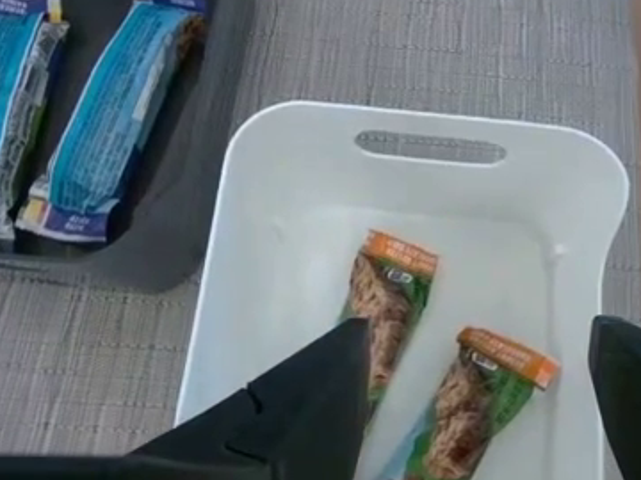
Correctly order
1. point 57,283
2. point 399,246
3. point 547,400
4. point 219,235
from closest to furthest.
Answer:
1. point 219,235
2. point 547,400
3. point 399,246
4. point 57,283

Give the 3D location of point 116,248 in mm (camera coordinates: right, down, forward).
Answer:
(-64, 3, 196)

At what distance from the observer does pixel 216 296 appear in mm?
191

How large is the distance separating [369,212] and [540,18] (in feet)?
0.49

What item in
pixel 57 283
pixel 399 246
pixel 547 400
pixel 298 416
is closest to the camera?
pixel 298 416

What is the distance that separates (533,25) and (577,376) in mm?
196

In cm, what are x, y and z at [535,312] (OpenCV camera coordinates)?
(9.6, 3.2, 24.8)

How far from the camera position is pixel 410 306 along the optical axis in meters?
0.24

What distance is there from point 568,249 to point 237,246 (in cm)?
13.5

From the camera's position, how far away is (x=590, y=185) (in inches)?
7.91

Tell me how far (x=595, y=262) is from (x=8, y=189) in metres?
0.25

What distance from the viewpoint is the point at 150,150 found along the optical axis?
287 mm

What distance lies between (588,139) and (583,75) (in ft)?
0.40

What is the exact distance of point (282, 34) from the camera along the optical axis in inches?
12.27

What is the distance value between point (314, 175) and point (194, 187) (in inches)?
1.94

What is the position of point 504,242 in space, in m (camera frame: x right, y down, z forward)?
(0.086, 0.001, 0.259)

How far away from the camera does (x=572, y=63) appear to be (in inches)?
11.52

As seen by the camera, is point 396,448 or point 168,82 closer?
point 396,448

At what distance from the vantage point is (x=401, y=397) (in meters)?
0.24

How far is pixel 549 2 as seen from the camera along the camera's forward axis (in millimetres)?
306

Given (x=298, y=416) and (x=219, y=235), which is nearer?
(x=298, y=416)

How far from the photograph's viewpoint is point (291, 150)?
0.22 m

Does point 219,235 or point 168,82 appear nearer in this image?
point 219,235
